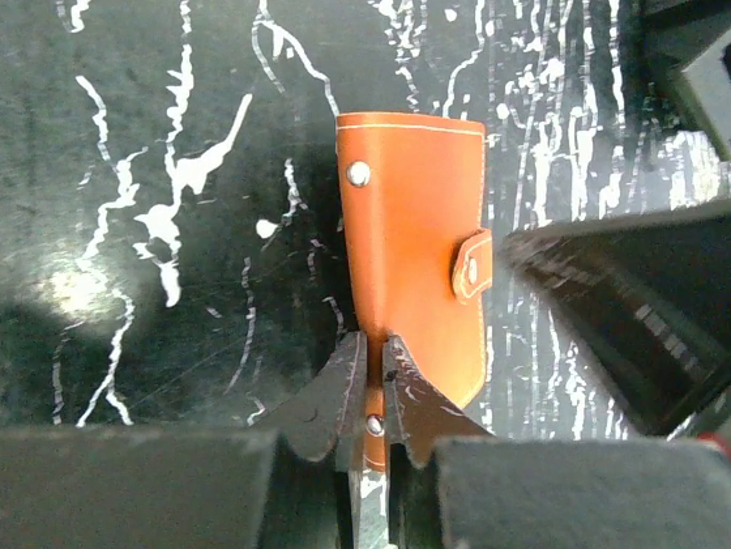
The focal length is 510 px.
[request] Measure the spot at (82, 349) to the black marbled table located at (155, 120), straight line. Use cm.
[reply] ~6 centimetres
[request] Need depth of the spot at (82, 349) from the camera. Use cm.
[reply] ~12 centimetres
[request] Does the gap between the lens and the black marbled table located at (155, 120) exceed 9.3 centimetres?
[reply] yes
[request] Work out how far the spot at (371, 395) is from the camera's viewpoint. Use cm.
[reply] ~15 centimetres
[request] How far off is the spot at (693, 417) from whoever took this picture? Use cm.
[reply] ~12 centimetres
